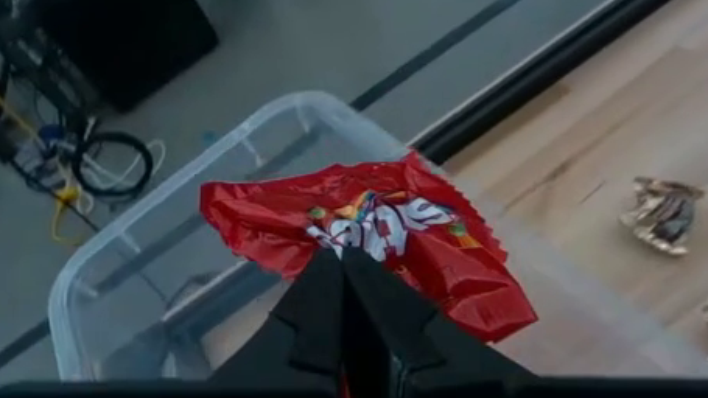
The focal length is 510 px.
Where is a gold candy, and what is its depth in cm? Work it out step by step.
Position in the image: (660, 218)
Edges: (651, 244), (668, 183)
Apparent span = sqrt((668 - 651)**2 + (244 - 183)**2) = 63 px
Physical span ~ 3.9 cm
Distance from the camera = focal length * physical span / apparent span = 510 * 3.9 / 63 = 31.6 cm
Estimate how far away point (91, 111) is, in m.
2.523
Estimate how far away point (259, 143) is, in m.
0.288
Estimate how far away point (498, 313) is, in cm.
11.9
